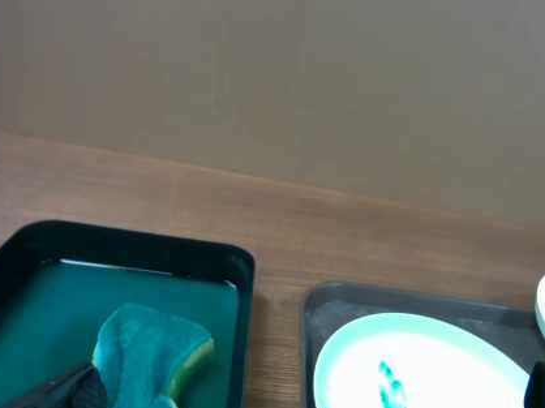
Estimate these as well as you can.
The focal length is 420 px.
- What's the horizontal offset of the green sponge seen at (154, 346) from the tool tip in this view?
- 103 millimeters left.
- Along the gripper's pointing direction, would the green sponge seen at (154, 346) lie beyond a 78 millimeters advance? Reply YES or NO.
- YES.
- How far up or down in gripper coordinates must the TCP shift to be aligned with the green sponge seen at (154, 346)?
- 109 millimeters down.
